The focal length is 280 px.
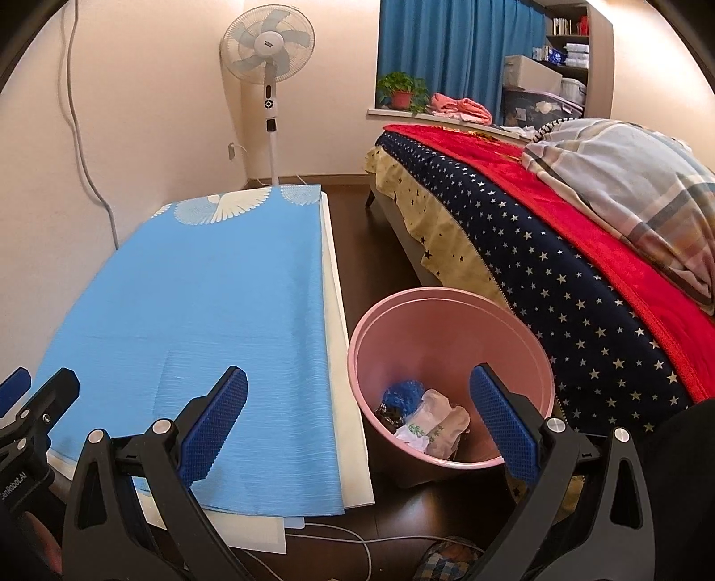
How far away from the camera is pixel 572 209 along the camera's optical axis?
0.306 metres

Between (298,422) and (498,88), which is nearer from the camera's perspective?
(298,422)

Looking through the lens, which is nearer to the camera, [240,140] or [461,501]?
[461,501]

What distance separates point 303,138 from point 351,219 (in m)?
0.604

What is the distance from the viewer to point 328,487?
0.557 feet

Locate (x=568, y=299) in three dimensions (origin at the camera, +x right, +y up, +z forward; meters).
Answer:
(0.237, -0.006, 0.243)

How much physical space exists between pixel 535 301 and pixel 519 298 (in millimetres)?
31

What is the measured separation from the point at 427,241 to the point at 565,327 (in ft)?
1.366

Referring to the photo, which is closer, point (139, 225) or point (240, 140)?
point (139, 225)

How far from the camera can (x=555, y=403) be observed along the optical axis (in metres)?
0.244

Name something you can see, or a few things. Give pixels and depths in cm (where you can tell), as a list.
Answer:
- standing fan [267, 62]
- pink trash bin [452, 357]: 41.1 cm
- bed [558, 233]: 27.3 cm

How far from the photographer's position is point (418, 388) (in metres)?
0.445

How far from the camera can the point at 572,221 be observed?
11.08 inches

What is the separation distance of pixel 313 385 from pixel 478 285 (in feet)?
1.036

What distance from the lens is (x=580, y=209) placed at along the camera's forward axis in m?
0.300

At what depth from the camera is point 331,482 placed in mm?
173

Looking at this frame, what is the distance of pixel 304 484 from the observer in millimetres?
173

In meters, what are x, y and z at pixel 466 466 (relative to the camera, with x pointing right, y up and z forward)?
(0.092, -0.144, 0.185)
